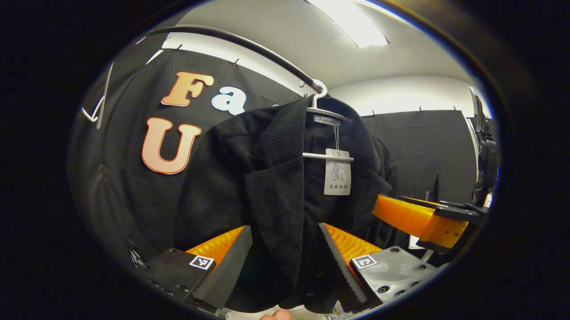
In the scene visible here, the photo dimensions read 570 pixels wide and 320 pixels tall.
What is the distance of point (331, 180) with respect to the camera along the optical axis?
21.2 centimetres

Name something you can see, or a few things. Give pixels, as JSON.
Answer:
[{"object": "white hanger", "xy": [315, 110]}]

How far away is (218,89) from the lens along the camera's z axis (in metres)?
0.698

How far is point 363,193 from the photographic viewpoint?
17.7cm

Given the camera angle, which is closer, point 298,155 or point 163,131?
point 298,155

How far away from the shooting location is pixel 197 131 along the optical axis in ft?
1.998

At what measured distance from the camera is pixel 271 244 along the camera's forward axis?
14.5 centimetres

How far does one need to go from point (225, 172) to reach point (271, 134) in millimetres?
86

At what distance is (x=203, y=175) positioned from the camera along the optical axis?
0.559 ft

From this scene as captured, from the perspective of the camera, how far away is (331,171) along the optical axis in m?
0.214

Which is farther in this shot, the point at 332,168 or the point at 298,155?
the point at 332,168

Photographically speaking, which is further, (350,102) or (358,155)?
(350,102)

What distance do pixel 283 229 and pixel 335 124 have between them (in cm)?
20.8

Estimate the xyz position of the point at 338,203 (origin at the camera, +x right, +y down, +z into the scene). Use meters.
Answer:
(0.088, 0.077, 0.208)

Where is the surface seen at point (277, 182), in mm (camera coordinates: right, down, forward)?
(-7, 28, 163)

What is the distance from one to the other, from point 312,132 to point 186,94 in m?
0.754

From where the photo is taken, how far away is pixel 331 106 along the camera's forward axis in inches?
9.35

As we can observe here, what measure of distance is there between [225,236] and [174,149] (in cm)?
64.8
